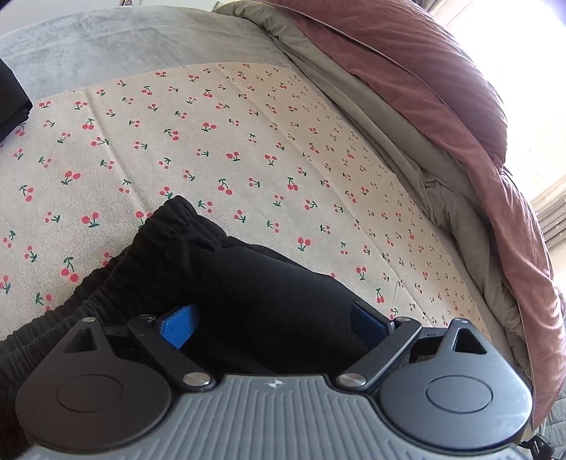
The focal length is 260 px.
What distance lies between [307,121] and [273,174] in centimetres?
14.1

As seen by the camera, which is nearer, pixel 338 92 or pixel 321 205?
pixel 321 205

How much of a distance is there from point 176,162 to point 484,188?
1.627ft

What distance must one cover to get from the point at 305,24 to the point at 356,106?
0.807 ft

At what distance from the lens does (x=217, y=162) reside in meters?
0.237

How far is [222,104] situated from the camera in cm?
27.8

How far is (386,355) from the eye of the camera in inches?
2.78

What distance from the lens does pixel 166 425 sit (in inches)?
1.67

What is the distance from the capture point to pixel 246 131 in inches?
10.81

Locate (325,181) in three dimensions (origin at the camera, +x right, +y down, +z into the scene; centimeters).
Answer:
(6.0, -7.1, 30.1)

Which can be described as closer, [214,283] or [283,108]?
[214,283]

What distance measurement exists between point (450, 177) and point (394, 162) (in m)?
0.116

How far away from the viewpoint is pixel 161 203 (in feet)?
0.627

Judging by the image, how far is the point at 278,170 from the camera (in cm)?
27.1

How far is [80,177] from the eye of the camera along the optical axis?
0.162 m

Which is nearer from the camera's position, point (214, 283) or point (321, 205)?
point (214, 283)

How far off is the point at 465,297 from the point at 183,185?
485 millimetres

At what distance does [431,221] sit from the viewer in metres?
0.443

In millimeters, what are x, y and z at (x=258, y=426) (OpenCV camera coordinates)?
(-3, 38, 45)

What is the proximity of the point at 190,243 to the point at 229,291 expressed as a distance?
0.032m

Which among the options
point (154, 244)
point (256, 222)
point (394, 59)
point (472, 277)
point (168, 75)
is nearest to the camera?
point (154, 244)

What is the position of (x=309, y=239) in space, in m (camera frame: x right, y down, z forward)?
(0.033, -0.003, 0.252)

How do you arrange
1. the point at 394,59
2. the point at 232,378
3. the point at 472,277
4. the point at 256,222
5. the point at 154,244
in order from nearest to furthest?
the point at 232,378 → the point at 154,244 → the point at 256,222 → the point at 394,59 → the point at 472,277
